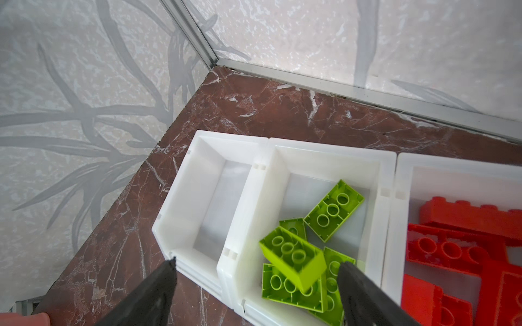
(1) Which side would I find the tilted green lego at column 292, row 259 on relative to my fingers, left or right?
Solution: right
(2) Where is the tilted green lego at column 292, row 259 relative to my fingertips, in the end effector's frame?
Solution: 3.6 cm right, 5.7 cm down, 4.8 cm forward
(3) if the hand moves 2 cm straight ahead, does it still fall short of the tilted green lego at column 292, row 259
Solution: Yes
